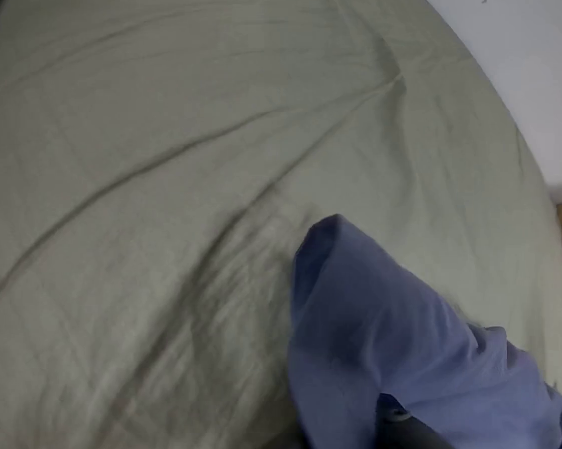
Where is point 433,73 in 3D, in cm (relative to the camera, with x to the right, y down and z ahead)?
(17.8, -20.6, 30.4)

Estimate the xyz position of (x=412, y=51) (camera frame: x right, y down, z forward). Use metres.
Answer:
(0.144, -0.225, 0.293)

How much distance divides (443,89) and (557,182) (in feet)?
3.355

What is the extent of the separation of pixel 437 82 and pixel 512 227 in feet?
0.718

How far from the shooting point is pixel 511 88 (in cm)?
68.8

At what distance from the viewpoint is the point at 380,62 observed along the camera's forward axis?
22.7cm

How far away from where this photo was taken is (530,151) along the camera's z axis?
0.761 metres

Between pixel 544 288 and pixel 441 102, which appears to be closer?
pixel 441 102

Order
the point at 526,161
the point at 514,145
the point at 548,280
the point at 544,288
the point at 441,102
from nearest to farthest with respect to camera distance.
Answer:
the point at 441,102 → the point at 544,288 → the point at 548,280 → the point at 514,145 → the point at 526,161

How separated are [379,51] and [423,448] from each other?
29.9cm

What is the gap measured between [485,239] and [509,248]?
80 millimetres

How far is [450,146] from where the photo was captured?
0.808 feet

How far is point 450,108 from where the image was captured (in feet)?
0.957

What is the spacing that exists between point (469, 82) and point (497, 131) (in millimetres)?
115

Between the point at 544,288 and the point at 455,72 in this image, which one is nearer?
the point at 544,288

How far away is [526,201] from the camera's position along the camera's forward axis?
400mm

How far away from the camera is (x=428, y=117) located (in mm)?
238

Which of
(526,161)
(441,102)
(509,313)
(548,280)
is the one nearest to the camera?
(509,313)

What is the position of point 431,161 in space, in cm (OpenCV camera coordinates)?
(12.0, -5.6, 21.0)

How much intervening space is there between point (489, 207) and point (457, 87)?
0.760 ft

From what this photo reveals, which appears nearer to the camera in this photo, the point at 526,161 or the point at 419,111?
the point at 419,111

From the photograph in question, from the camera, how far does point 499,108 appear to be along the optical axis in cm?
58.4

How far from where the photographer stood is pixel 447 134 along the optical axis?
0.253 metres
